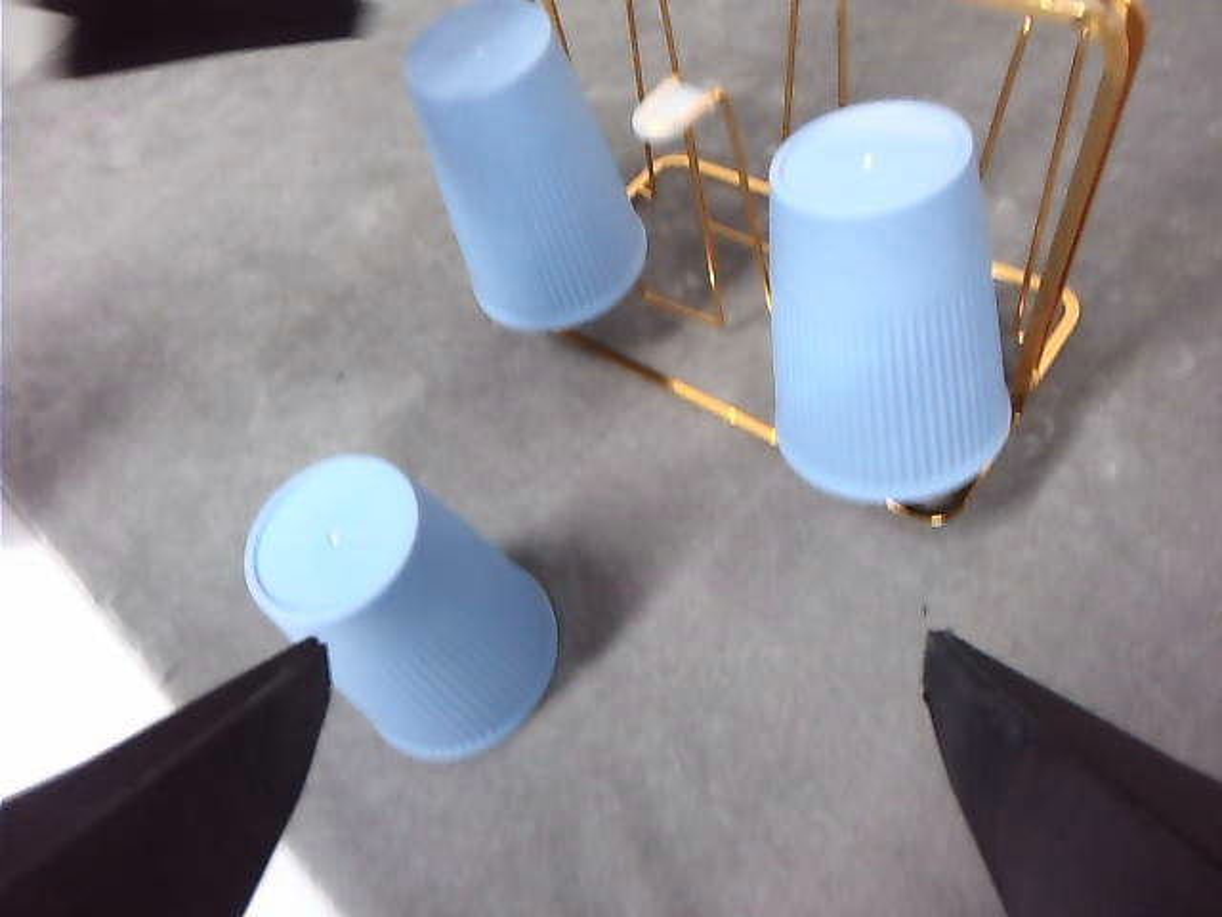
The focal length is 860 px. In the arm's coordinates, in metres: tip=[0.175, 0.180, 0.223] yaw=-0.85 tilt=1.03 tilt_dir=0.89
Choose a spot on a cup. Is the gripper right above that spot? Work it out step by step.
Cup: at (892, 400)
Where the gripper would land: (783, 904)
Offset right in the image ≈ 0.056 m
Offset up in the image ≈ 0.125 m
Image right, in the arm's axes = (cos(yaw), sin(yaw)) = (cos(-0.85), sin(-0.85)) = (0.660, -0.751)
Image up, in the arm's axes = (-sin(yaw), cos(yaw)) = (0.751, 0.660)
Move = offset right × image right + offset up × image up = 0.056 × (0.660, -0.751) + 0.125 × (0.751, 0.660) = (0.131, 0.040) m
New position = tip + move = (0.175, 0.180) + (0.131, 0.040) = (0.306, 0.220) m
Distance to move = √(0.131² + 0.040²) = 0.137 m
Lined up (within 0.02 m)? 0.137 ≥ 0.02, so no
